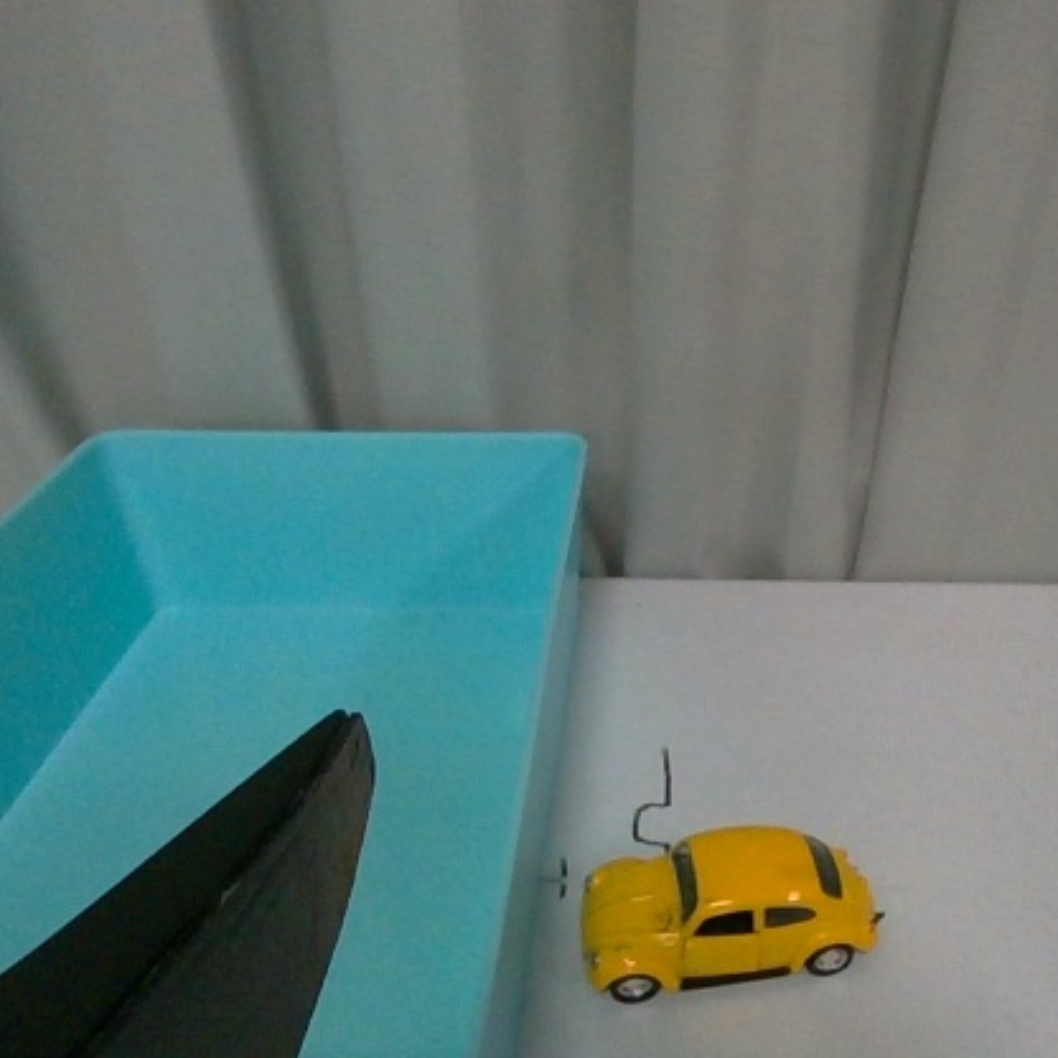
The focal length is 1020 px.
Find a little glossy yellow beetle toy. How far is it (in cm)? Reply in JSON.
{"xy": [738, 904], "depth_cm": 34.0}
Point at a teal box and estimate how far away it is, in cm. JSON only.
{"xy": [192, 593], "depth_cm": 52.7}
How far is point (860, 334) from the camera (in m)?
0.49
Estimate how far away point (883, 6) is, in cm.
40.5
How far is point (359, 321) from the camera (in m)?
0.48
